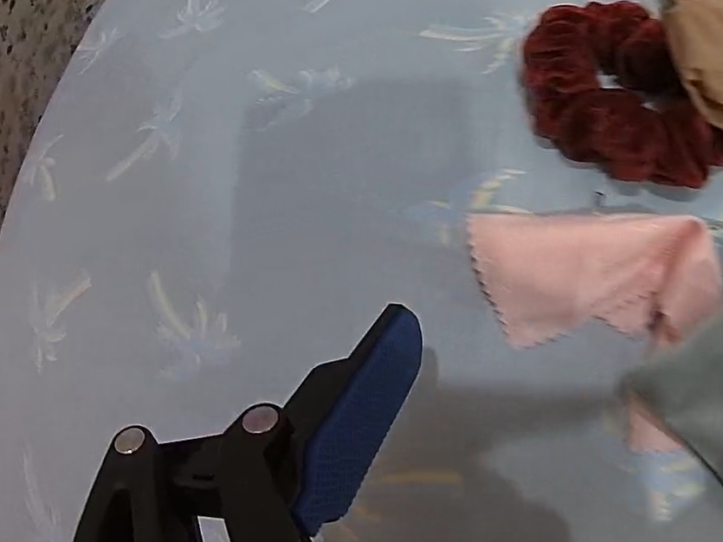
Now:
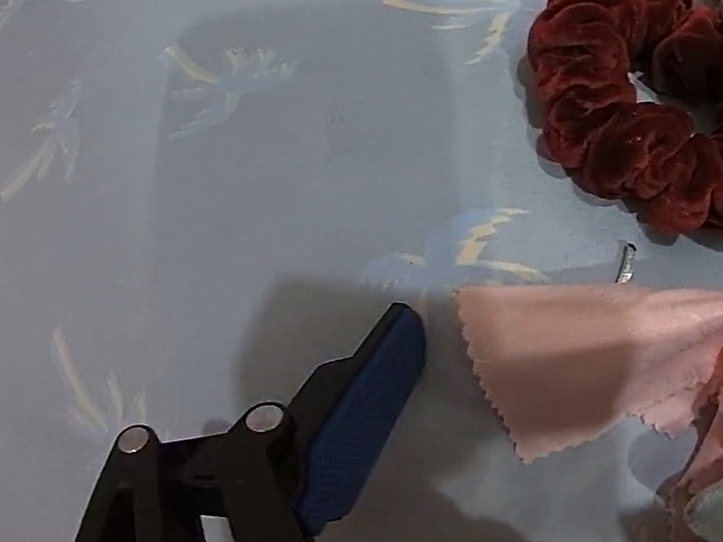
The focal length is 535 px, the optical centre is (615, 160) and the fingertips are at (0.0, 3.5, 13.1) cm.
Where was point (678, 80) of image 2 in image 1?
[635, 75]
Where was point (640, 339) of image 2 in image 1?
[593, 245]
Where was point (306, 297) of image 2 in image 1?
[358, 238]
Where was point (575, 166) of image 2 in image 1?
[557, 137]
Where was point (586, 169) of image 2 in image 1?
[564, 138]
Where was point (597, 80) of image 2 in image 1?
[570, 73]
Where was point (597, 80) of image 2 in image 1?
[569, 73]
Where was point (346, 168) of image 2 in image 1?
[392, 147]
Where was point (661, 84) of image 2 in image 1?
[625, 79]
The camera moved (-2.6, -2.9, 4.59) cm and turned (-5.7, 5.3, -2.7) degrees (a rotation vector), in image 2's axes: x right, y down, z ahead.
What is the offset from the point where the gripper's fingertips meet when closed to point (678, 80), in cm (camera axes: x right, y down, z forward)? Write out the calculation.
In image 1: (635, 75)
Lens distortion: small
Corrected for the turn = (635, 75) rotated by (5.7, -5.3, 2.7) degrees = (591, 19)
Parallax in x = 591 - 678 = -87 px
Pixels from centre = 591 - 615 = -24 px
Depth = (focal length * move right - pixels from centre * move ahead) / parallax = (535 * (-2.6) - (-24) * 4.59) / (-87) = (-1391 - (-110.16)) / (-87) = -1280.84 / (-87) = 14.7 cm
Right of the camera = (x - centre x) * depth / focal length = (678 - 615) * 14.7 / 535 = 1.7 cm
Down from the camera = (y - centre y) * depth / focal length = (80 - 160) * 14.7 / 535 = -2.2 cm
From the fingertips = (right, down, depth) - fingertips = (1.7, -2.2, 14.7) - (0.0, 3.5, 13.1) = (1.7, -5.7, 1.6) cm
Is that point where the fingertips would close? no
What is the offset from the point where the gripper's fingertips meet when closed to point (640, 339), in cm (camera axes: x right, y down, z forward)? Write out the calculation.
In image 1: (593, 245)
Lens distortion: small
Corrected for the turn = (593, 245) rotated by (5.7, -5.3, 2.7) degrees = (541, 189)
Parallax in y = 189 - 339 = -150 px
Pixels from centre = 189 - 160 = 29 px
Depth = (focal length * move down - pixels from centre * move ahead) / parallax = (535 * (-2.9) - 29 * 4.59) / (-150) = (-1551.5 - 133.11) / (-150) = -1684.61 / (-150) = 11.2 cm
Right of the camera ≈ 0.5 cm
Down from the camera ≈ 3.9 cm
From the fingertips = (right, down, depth) - fingertips = (0.5, 3.9, 11.2) - (0.0, 3.5, 13.1) = (0.5, 0.4, -1.9) cm
Is that point where the fingertips would close? yes
